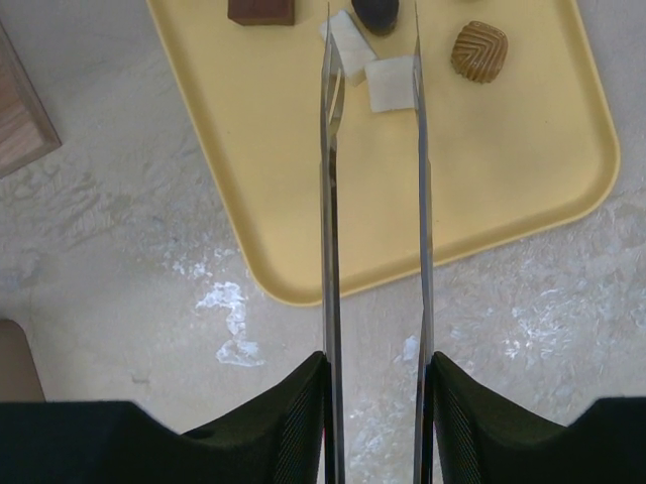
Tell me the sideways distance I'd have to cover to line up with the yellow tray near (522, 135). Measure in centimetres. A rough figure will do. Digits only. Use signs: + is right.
8

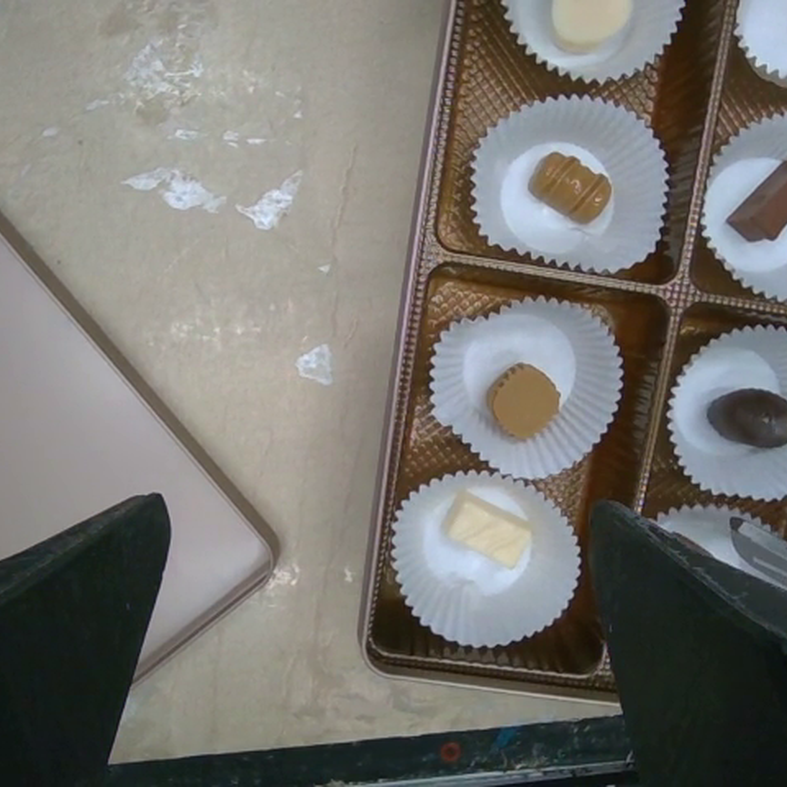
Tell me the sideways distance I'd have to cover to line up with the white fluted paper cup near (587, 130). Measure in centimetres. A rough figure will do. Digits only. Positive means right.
8

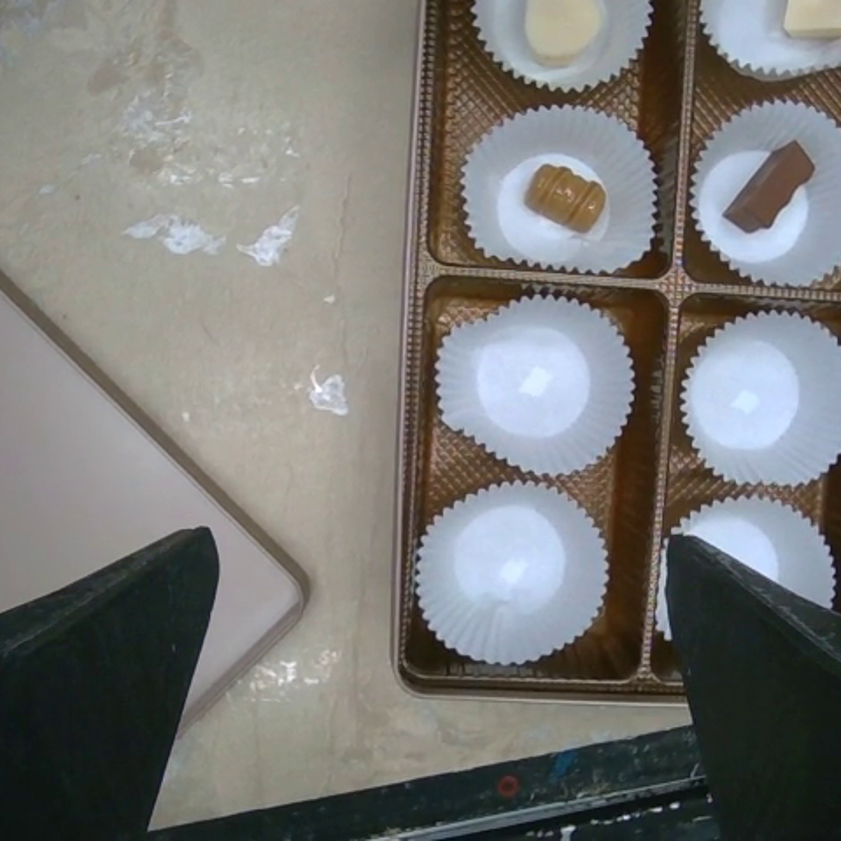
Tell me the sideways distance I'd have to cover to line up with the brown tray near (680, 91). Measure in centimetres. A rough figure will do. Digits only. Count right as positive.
8

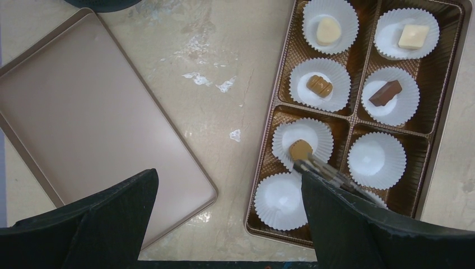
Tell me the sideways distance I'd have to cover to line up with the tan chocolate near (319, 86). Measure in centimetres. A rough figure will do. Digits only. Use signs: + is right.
11

